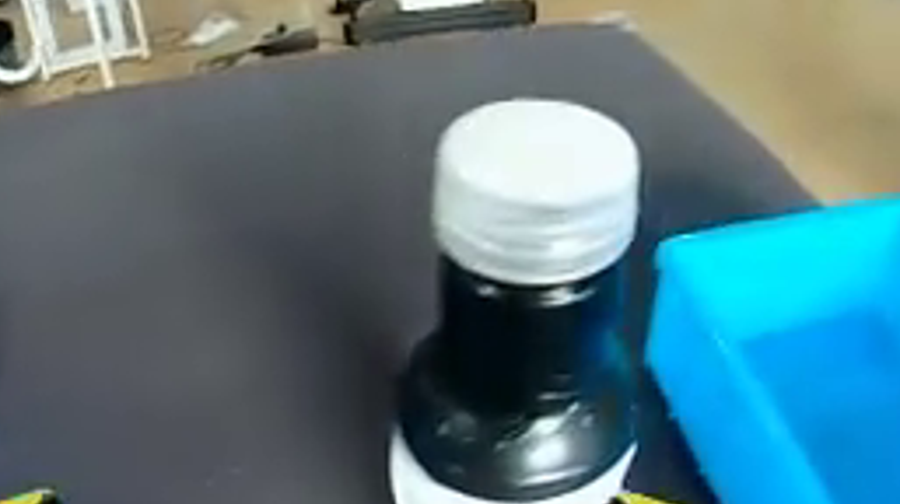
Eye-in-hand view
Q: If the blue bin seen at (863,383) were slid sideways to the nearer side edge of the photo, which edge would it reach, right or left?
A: right
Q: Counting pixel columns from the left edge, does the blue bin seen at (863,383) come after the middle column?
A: yes
